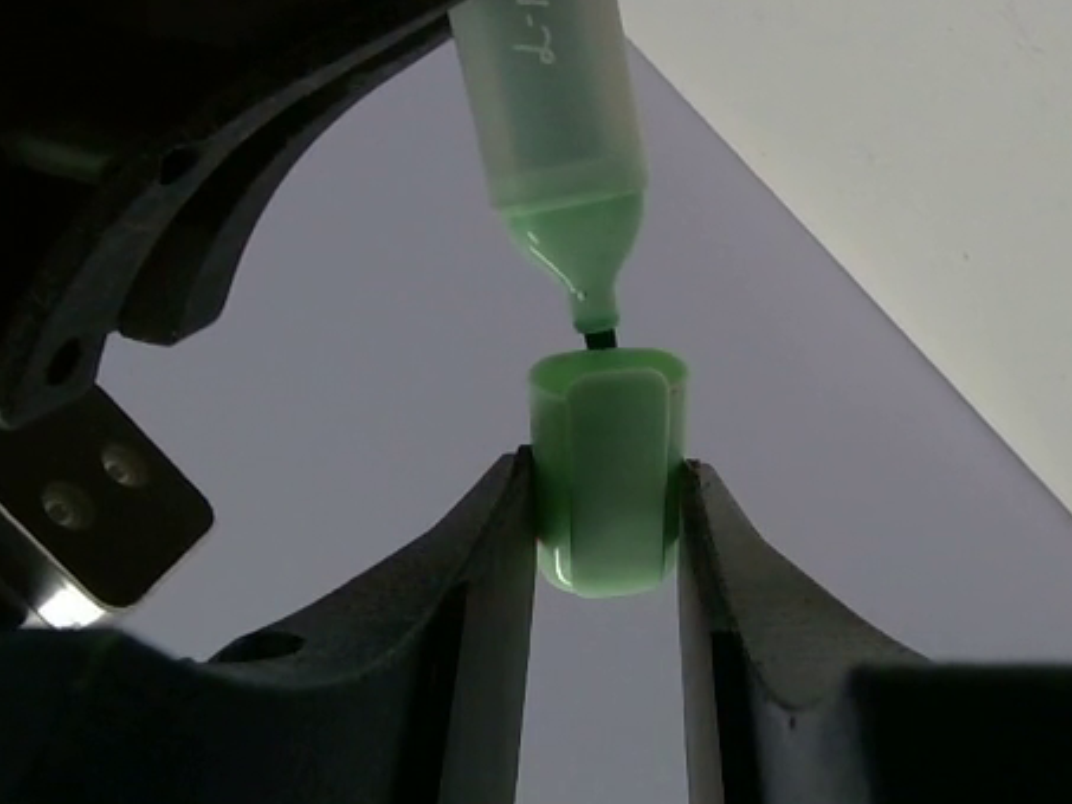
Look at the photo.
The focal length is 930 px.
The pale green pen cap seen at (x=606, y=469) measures 21mm across.
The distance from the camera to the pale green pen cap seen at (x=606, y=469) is 137mm.
